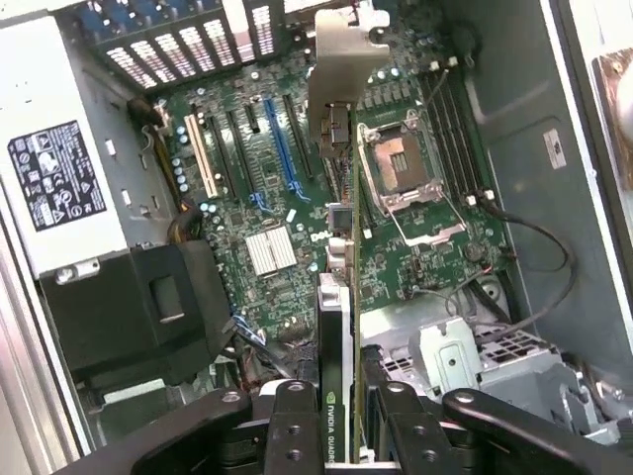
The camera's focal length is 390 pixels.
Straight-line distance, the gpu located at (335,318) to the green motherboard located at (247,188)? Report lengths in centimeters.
They're about 29.6 cm apart.
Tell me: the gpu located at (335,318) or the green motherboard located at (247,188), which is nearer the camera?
The nearer one is the gpu.
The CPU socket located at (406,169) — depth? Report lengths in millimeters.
Its depth is about 412 mm.
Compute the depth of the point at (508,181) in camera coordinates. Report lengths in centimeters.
39.0 cm, roughly.
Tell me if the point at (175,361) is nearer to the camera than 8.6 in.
No
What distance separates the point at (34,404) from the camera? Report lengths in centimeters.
38.7 cm, roughly.
